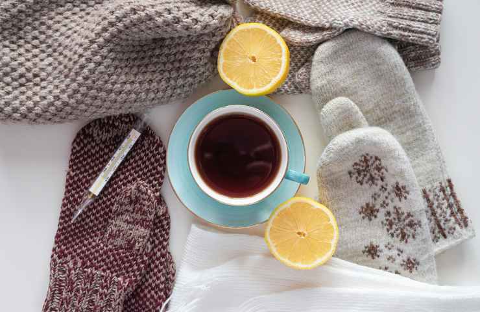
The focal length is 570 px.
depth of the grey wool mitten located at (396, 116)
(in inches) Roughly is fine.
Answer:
approx. 23 in
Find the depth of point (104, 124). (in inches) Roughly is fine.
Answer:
approx. 23 in
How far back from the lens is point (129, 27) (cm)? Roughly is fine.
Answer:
approx. 53 cm
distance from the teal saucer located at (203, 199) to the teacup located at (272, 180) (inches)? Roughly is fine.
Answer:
approx. 3 in
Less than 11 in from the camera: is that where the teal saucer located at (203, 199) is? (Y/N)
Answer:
N
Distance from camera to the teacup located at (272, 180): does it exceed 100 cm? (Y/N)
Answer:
N
